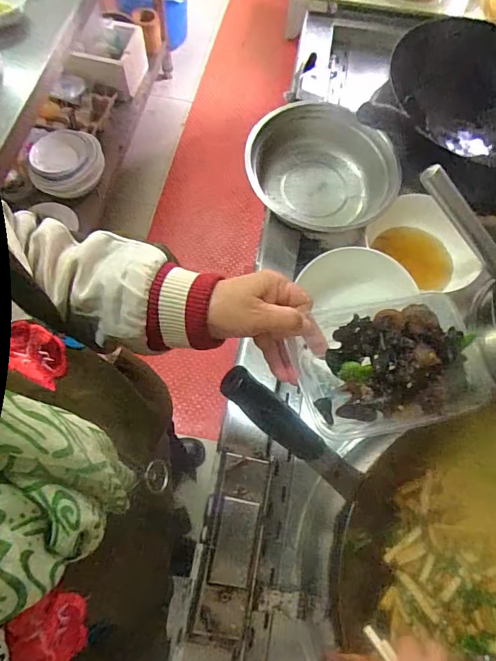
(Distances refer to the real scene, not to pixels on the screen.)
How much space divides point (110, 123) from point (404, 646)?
2001mm

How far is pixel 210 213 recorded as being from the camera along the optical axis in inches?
74.04

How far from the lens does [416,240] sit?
2.581 feet

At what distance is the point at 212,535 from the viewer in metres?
0.567

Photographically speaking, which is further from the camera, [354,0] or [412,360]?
[354,0]

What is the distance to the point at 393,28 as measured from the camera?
41.22 inches

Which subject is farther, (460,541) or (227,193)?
(227,193)

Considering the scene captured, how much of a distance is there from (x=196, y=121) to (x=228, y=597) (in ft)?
6.406

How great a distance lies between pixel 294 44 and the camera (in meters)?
2.113

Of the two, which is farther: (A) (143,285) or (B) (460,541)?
(B) (460,541)

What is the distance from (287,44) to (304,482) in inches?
82.83

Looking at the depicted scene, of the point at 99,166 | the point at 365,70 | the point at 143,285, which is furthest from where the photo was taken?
the point at 99,166

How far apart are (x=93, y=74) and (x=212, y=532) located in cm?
185.0

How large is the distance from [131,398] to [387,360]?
0.224m

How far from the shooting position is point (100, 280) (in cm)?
37.7

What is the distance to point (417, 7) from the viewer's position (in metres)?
1.030

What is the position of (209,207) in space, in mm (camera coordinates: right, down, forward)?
(-165, -526, 1888)

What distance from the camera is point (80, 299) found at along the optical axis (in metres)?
0.380

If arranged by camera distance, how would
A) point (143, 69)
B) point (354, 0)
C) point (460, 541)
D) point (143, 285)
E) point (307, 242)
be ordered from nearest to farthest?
1. point (143, 285)
2. point (460, 541)
3. point (307, 242)
4. point (354, 0)
5. point (143, 69)

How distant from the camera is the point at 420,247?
0.791 metres

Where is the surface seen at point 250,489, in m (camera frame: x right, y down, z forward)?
(0.003, 0.213, 0.594)

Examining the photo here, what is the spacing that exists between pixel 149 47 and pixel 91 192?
29.43 inches

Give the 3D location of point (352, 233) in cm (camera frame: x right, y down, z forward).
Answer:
(18.2, -16.9, 76.7)
